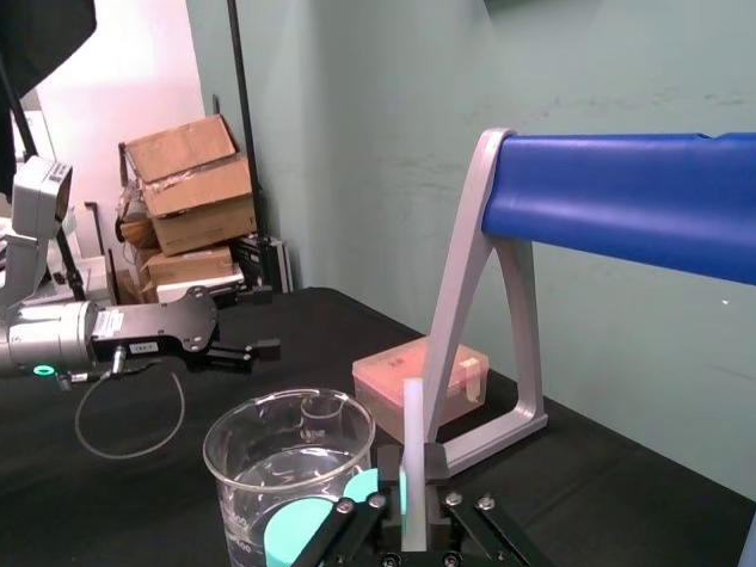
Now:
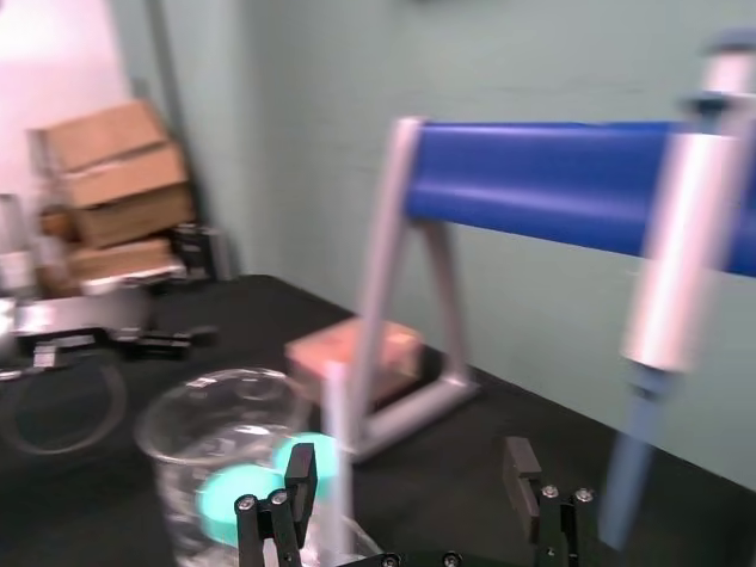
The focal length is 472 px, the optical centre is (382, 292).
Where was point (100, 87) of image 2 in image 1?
[179, 105]
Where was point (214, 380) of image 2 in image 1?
[278, 398]
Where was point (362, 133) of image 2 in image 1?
[428, 147]
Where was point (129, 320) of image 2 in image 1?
[196, 329]
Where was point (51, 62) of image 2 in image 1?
[139, 83]
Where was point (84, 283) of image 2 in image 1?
[155, 289]
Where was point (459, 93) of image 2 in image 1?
[532, 107]
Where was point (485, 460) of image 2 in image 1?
[559, 501]
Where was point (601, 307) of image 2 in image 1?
[686, 337]
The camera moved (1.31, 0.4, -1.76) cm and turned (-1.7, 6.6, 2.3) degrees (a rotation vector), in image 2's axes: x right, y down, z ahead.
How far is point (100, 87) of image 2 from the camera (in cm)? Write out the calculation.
Same point in image 1: (179, 105)
Lens distortion: small
With the camera's turn undone = (179, 105) rotated by (1.7, -6.6, -2.3) degrees = (99, 87)
Parallax in x = 99 - 100 = -1 px, too small to triangulate
Estimated depth ≈ 214.6 cm
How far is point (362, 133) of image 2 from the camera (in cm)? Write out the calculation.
Same point in image 1: (428, 147)
Lens distortion: small
With the camera's turn undone = (428, 147) rotated by (1.7, -6.6, -2.3) degrees = (368, 131)
Parallax in x = 368 - 362 = 6 px, too small to triangulate
Estimated depth ≈ 98.3 cm
